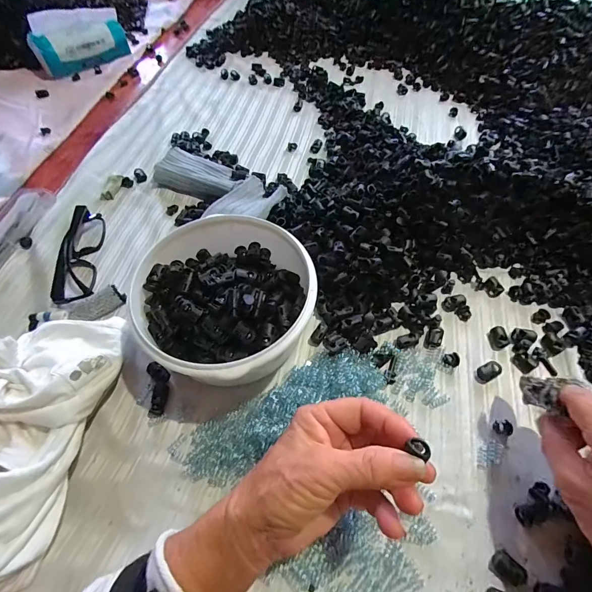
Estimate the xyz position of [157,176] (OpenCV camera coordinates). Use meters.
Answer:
(-0.194, -0.167, 0.483)

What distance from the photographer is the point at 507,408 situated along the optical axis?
12.64 inches

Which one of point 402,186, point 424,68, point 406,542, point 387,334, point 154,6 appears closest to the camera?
point 406,542

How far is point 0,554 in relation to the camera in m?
0.24

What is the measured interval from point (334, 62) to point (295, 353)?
59.5cm

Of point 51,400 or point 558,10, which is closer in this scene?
point 51,400

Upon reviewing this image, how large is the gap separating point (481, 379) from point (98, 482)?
351mm

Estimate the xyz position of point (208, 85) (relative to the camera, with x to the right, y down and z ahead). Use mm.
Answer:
(-163, -390, 638)

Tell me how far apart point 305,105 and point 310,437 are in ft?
1.79

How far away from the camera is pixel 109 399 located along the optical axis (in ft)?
1.08

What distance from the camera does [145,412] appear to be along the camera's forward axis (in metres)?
0.32

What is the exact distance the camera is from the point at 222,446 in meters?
0.30

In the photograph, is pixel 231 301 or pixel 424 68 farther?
pixel 424 68

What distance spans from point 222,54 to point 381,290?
621 mm

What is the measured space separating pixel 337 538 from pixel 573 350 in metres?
0.28

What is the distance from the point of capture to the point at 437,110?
0.56m

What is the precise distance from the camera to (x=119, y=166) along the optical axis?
53.4 centimetres

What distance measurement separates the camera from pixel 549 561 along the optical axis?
0.861ft

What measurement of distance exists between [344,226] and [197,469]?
0.27 m

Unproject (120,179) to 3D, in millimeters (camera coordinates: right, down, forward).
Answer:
(-249, -165, 489)

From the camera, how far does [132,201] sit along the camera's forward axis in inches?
18.78

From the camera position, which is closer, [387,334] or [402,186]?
[387,334]

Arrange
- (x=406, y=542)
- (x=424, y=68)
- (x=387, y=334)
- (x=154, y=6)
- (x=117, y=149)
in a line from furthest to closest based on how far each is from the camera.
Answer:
(x=154, y=6), (x=424, y=68), (x=117, y=149), (x=387, y=334), (x=406, y=542)
